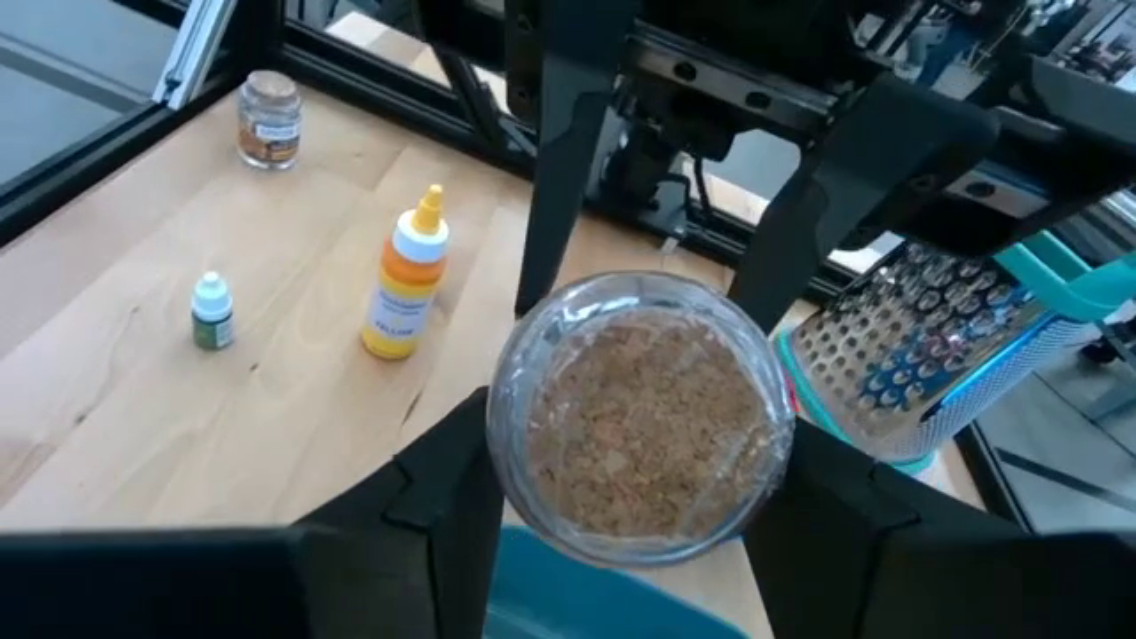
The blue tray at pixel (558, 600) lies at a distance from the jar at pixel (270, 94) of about 368mm.
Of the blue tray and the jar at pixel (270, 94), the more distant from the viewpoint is the jar.
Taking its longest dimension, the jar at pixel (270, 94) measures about 66mm.
